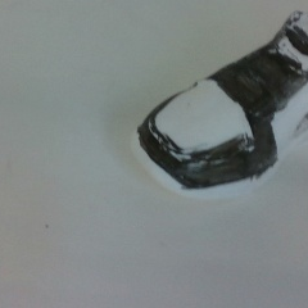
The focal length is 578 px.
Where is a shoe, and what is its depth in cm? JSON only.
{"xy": [270, 104], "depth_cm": 27.9}
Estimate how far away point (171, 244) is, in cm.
26.1
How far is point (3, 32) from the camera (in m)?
0.365
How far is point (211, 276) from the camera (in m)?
0.251
